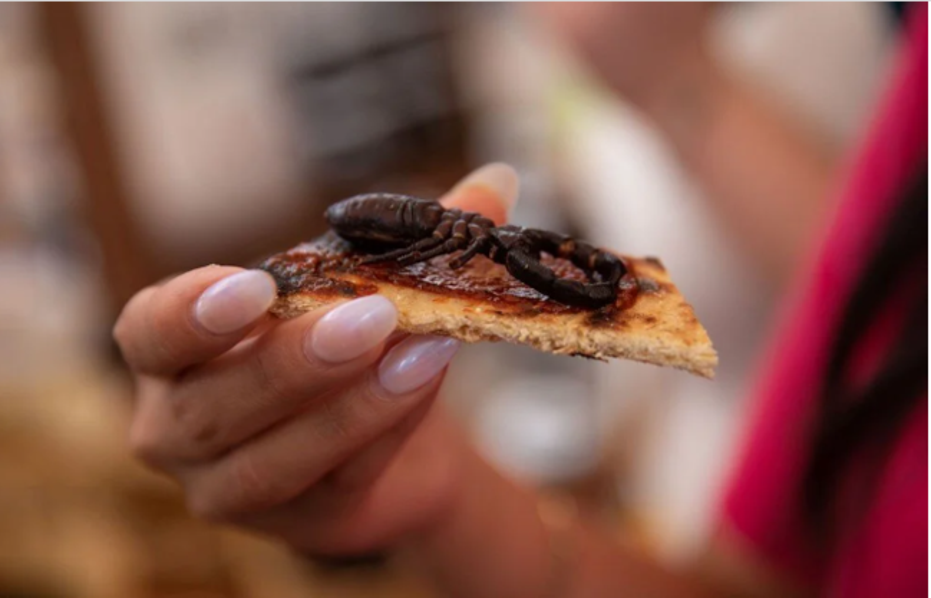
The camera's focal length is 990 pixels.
Question: For this image, is the spot at pixel (287, 370) less than 40 cm away from the camera?
Answer: Yep

Question: Need the camera-distance difference: the spot at pixel (329, 501) minus the spot at pixel (423, 353).
Answer: Around 3.4 cm

Question: Distance from the scorpion at (472, 237) to the spot at pixel (207, 389)?
Answer: Around 6.3 cm

Question: Given 40 cm, is the pizza slice nearer the camera than that?
Answer: Yep

Question: Checking: how far is the scorpion from my camera right now?
Answer: Around 20.7 cm

